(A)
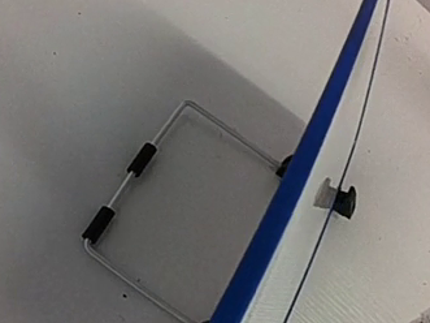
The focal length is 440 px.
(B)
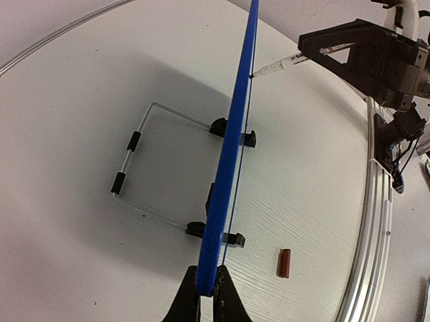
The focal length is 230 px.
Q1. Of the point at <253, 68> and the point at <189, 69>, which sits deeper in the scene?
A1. The point at <253, 68>.

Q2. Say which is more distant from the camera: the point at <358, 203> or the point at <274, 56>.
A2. The point at <274, 56>.

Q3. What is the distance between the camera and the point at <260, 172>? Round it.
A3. 35 centimeters.

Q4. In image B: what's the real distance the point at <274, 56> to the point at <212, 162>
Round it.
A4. 36 centimeters.

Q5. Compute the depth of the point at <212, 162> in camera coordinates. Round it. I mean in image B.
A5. 33 centimeters.

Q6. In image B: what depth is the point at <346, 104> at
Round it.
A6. 54 centimeters.

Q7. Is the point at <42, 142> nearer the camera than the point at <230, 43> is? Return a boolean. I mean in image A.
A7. True

